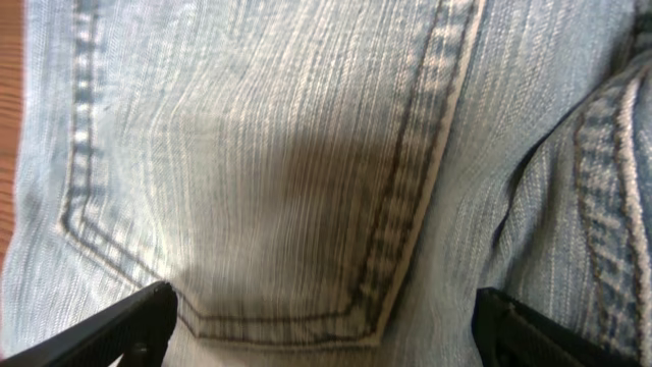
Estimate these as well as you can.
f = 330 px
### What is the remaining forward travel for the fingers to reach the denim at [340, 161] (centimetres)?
4.1

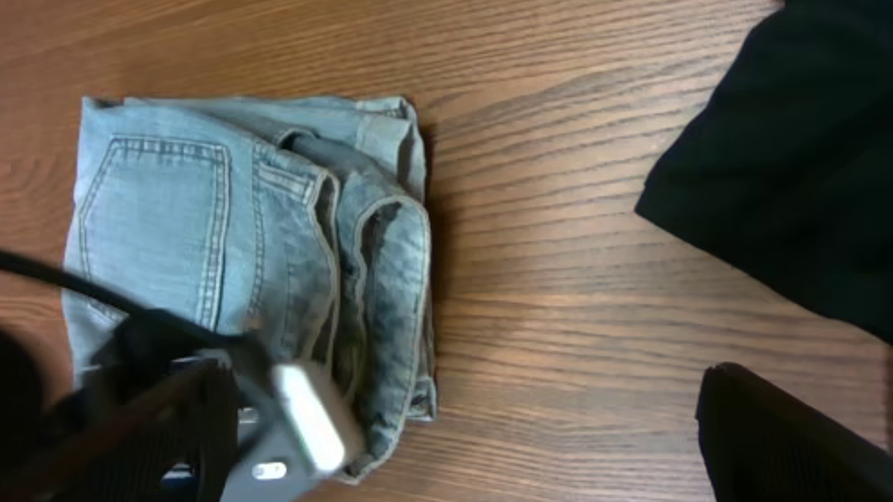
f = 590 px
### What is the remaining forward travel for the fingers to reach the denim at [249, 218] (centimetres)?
22.6

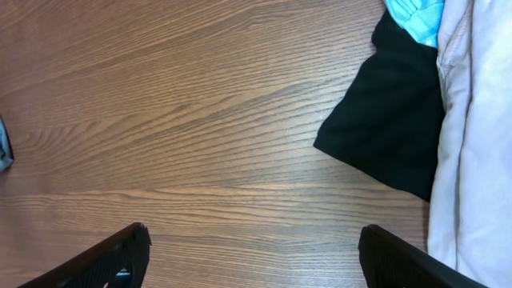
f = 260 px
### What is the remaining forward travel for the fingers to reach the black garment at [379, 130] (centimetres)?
17.9

